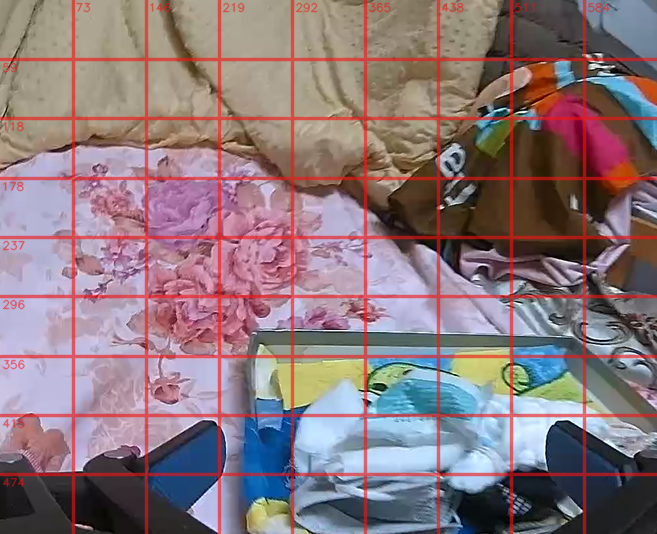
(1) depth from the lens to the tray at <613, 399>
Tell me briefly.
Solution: I'd estimate 0.431 m.
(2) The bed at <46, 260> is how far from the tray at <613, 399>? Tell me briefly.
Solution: About 0.596 m, straight-line.
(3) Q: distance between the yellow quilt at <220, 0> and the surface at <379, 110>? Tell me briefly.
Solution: Just about 0.371 m.
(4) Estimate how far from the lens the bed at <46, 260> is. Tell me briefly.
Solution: The depth is 0.458 m.
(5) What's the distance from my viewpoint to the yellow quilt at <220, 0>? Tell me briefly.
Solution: Somewhere near 0.827 m.
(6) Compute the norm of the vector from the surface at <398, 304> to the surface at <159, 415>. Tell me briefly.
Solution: Best guess: 0.337 m.
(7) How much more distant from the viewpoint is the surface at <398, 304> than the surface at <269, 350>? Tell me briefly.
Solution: About 0.151 m further away.
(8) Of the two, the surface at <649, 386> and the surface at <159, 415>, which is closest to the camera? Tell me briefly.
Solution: The nearer one is the surface at <159, 415>.
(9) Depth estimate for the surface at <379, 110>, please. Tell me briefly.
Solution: That's 0.863 m.
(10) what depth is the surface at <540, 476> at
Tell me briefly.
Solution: The surface at <540, 476> sits about 0.262 m away.
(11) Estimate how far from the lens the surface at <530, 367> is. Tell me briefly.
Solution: Its depth is about 0.489 m.
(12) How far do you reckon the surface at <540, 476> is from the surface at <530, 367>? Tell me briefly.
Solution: I'd say 0.244 m.
